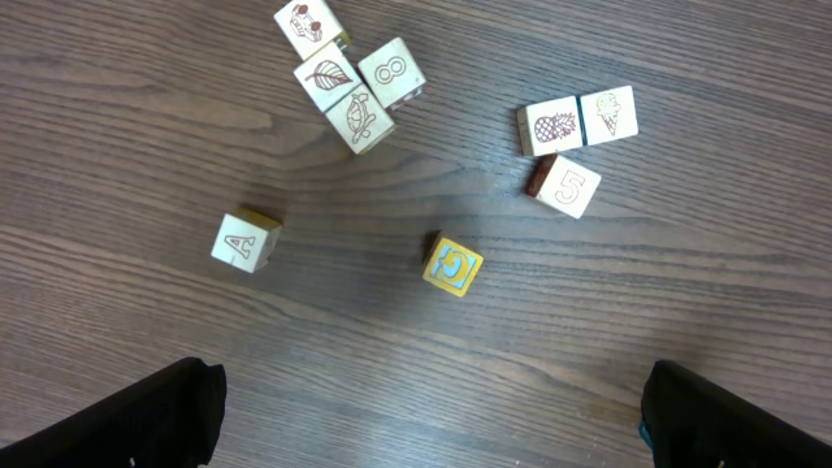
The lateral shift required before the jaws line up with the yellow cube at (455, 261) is 24 millimetres right.
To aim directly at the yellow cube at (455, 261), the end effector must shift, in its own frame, down.
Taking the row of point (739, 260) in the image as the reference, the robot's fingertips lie below it.
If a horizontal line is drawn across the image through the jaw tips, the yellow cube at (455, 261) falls above it.
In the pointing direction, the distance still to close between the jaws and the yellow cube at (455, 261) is 160 millimetres.
